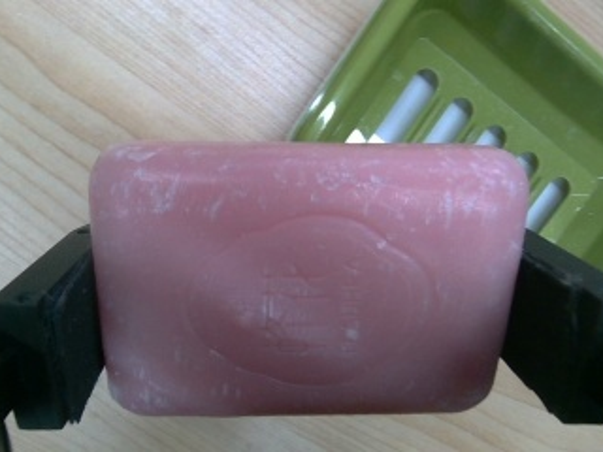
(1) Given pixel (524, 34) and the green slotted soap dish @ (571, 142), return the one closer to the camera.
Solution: pixel (524, 34)
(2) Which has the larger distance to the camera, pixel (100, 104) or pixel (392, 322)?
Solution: pixel (100, 104)
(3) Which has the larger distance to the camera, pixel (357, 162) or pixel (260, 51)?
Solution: pixel (260, 51)
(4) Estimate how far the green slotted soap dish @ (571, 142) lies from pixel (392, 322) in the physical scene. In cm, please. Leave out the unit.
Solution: 13.5
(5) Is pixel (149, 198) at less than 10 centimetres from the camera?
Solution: Yes
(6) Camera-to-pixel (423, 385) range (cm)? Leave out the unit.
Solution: 7.5
